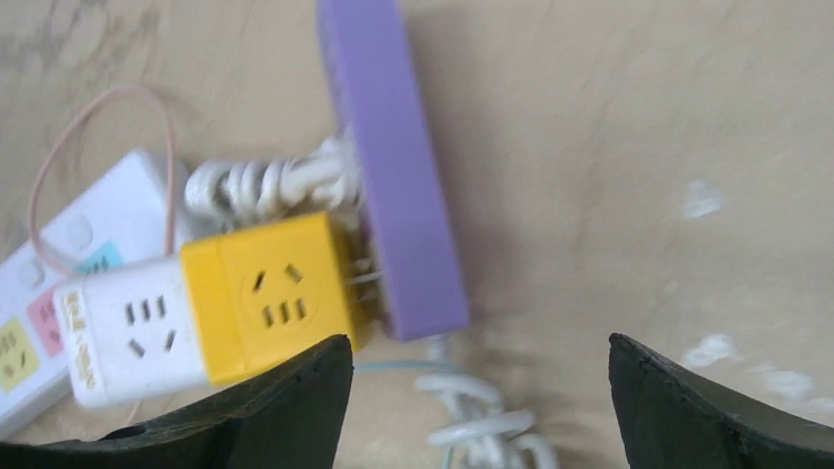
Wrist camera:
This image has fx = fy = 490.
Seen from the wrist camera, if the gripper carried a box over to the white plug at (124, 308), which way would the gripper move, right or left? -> left
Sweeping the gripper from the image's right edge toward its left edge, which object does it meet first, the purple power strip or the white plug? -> the purple power strip
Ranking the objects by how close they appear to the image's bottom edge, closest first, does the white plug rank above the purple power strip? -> yes
